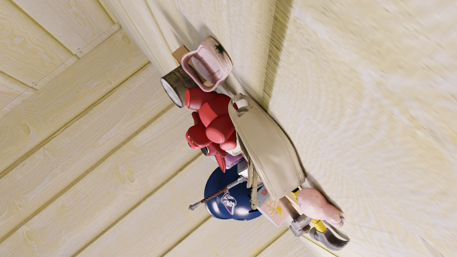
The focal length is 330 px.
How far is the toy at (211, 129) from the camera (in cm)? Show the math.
Edge pixels: (221, 93), (222, 171)
Real span across the line of sight ≈ 18.7 cm
Apparent span = √((222 − 221)² + (171 − 93)²) = 78 px
Depth = focal length × real span ÷ apparent span = 330 × 18.7 ÷ 78 = 79.1 cm
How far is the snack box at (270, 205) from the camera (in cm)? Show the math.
Edge pixels: (257, 192), (285, 219)
Real span across the line of sight ≈ 12.5 cm
Apparent span = √((285 − 257)² + (219 − 192)²) = 39 px
Depth = focal length × real span ÷ apparent span = 330 × 12.5 ÷ 39 = 105.8 cm
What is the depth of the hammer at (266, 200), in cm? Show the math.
Edge pixels: (237, 169), (307, 233)
Real span across the line of sight ≈ 25.6 cm
Apparent span = √((307 − 237)² + (233 − 169)²) = 95 px
Depth = focal length × real span ÷ apparent span = 330 × 25.6 ÷ 95 = 88.9 cm
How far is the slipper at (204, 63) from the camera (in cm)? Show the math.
Edge pixels: (184, 54), (215, 89)
Real span across the line of sight ≈ 9.6 cm
Apparent span = √((215 − 184)² + (89 − 54)²) = 47 px
Depth = focal length × real span ÷ apparent span = 330 × 9.6 ÷ 47 = 67.4 cm
